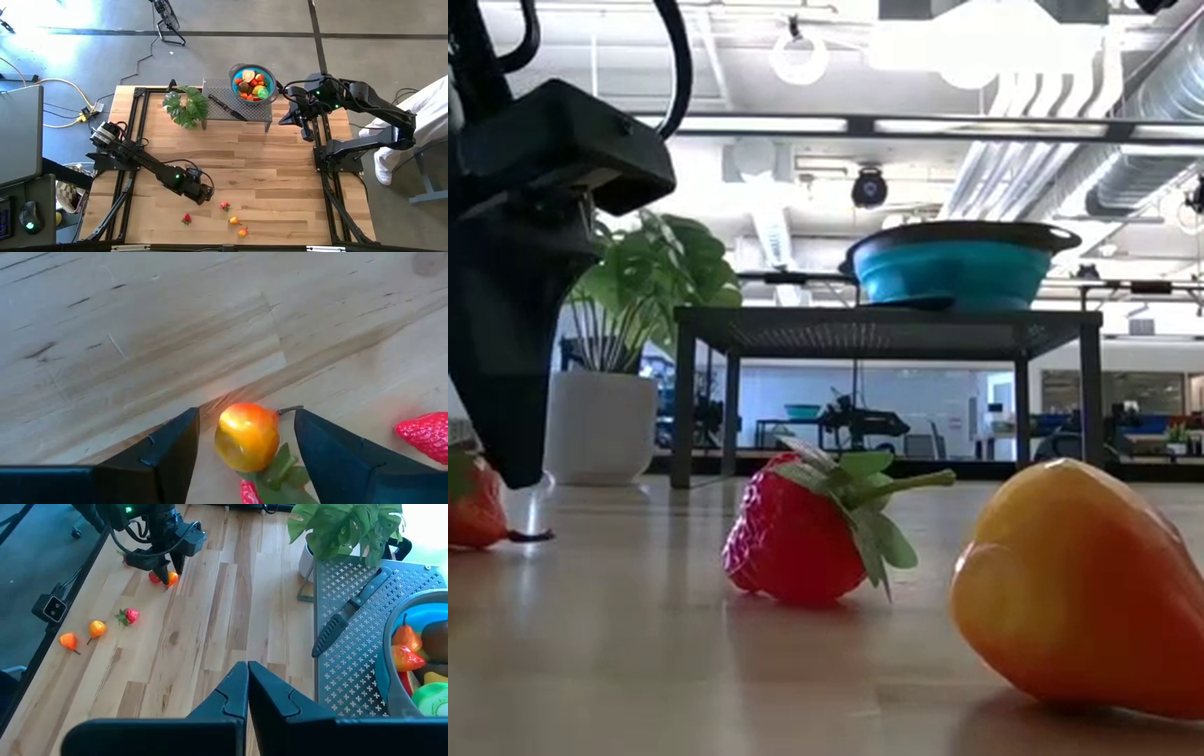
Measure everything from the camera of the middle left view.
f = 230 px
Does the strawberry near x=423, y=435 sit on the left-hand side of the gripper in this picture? no
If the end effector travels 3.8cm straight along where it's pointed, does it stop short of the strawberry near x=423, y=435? no
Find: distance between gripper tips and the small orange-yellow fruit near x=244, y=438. The gap is 0.6in.
